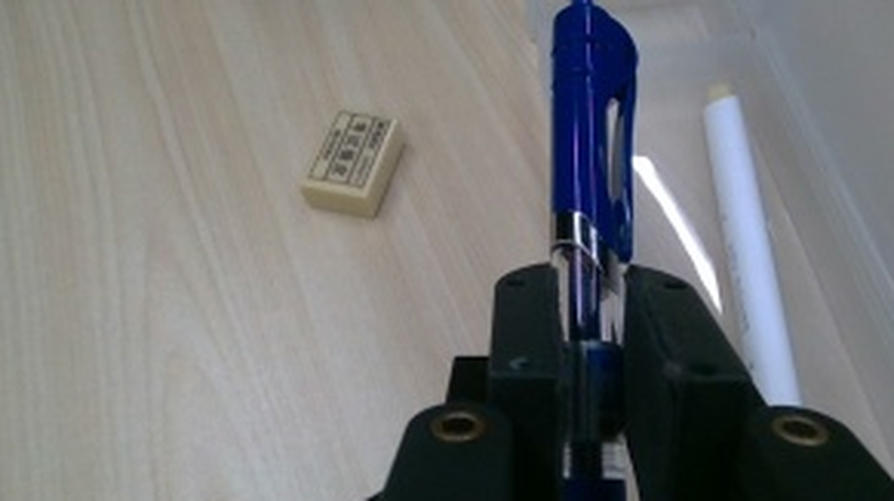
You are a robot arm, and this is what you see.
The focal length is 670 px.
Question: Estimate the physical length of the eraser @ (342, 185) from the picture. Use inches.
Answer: 1.3 inches

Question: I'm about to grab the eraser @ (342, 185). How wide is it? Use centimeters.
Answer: 2.2 centimeters

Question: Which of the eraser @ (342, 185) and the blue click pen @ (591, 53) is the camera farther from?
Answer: The eraser

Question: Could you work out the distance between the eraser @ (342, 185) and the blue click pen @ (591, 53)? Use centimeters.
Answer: 12.2 centimeters

